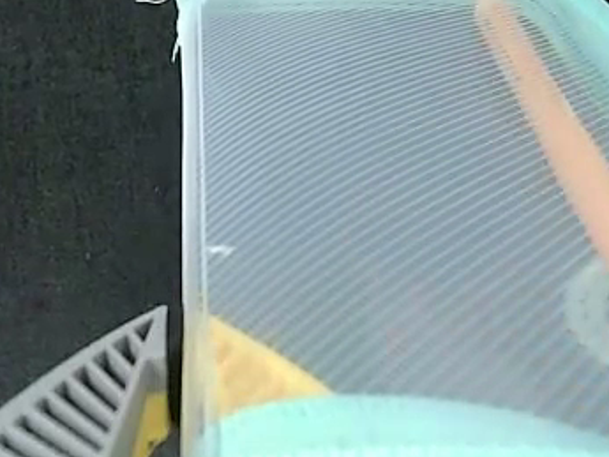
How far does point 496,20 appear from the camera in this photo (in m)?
0.257

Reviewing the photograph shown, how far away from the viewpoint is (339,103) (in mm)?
231

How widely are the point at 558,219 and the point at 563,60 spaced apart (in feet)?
0.203

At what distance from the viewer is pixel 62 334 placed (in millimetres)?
278

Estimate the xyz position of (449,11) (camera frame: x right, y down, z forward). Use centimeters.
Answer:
(4.5, -6.8, 25.8)

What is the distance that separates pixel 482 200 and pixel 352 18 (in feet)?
0.257

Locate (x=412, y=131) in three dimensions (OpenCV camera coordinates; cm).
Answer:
(2.9, -2.7, 22.4)

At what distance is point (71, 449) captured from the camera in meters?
0.098

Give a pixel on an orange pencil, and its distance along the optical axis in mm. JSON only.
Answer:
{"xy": [572, 170], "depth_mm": 220}

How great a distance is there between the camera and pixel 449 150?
0.725ft

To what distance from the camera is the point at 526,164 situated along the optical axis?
0.221m

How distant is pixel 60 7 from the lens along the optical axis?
268 millimetres

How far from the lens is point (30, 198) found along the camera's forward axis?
10.77 inches

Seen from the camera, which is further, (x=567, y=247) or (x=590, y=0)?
(x=590, y=0)

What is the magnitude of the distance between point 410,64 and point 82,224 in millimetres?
123

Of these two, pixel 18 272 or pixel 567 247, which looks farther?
pixel 18 272

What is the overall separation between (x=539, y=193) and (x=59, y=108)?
159 millimetres

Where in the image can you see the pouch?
(415, 253)

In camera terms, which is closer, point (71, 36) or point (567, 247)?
point (567, 247)
